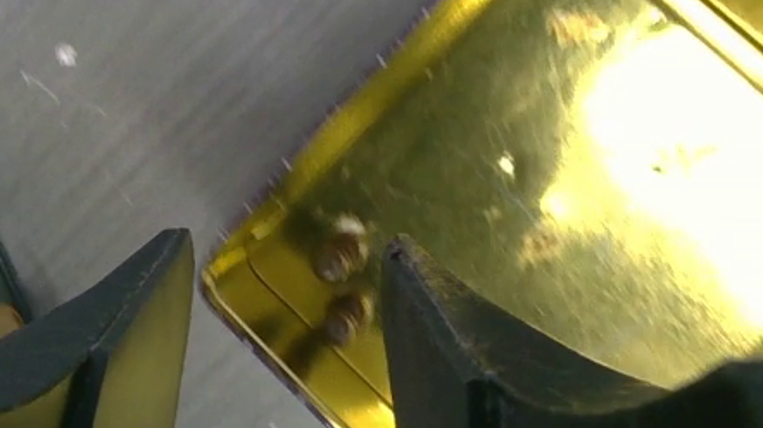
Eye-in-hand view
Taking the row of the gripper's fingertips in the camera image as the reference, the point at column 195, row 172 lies above it.
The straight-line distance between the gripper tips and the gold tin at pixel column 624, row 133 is 0.146 m.
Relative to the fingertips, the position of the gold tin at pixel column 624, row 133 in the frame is higher.
